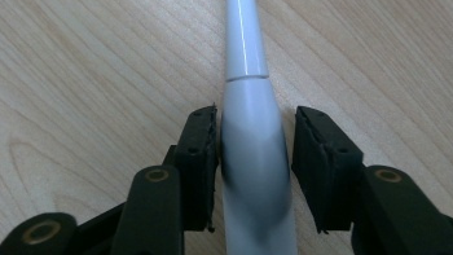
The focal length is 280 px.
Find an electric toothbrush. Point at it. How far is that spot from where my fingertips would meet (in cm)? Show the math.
Where the fingertips would meet: at (254, 132), depth ≈ 11.2 cm
Electric toothbrush: at (247, 53), depth ≈ 8.5 cm
Forward = object depth − fingertip depth = 8.5 − 11.2 = -2.7 cm
Right of the fingertips ≈ -0.4 cm
Down from the fingertips ≈ -2.6 cm
Straight-line distance = √(forward² + right² + down²) = √((-2.7)² + (-0.4)² + (-2.6)²) = 3.8 cm
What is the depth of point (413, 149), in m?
0.115
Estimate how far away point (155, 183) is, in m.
0.065
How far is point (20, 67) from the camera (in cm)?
11.2
